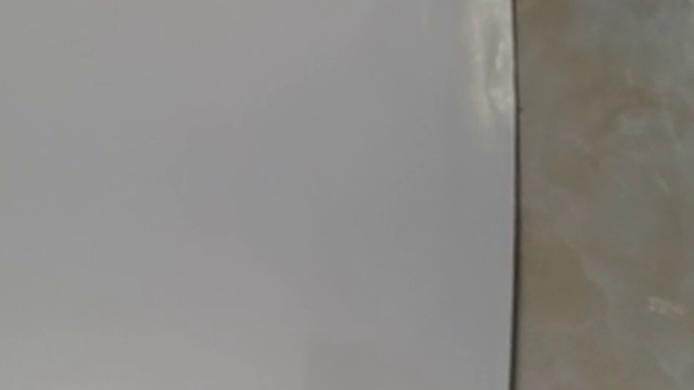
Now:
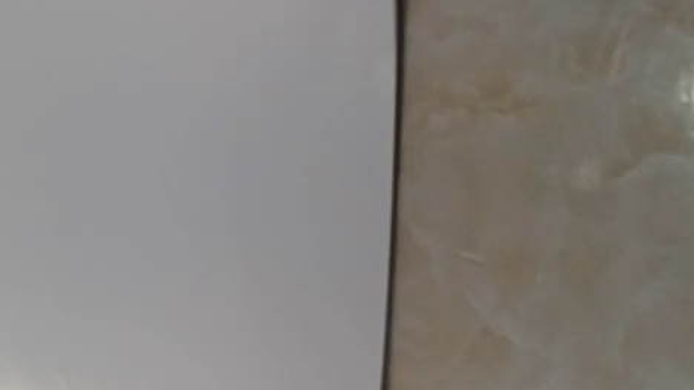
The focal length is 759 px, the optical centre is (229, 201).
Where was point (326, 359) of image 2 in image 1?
out of view
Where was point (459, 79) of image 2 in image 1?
[665, 72]
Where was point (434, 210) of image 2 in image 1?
[616, 239]
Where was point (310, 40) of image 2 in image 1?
[444, 0]
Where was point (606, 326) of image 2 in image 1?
out of view
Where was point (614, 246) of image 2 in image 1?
out of view
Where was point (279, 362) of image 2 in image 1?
out of view
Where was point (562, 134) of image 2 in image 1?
out of view
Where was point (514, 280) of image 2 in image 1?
out of view
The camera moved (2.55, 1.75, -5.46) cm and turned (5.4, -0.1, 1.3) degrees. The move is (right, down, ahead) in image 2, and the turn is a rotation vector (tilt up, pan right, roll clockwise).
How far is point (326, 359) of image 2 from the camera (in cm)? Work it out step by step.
Same point in image 1: out of view, so can't triangulate
Depth by eye ≈ 22.9 cm
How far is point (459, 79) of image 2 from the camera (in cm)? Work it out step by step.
Same point in image 1: (665, 72)
Lens distortion: too large to triangulate
Depth by eye ≈ 19.2 cm
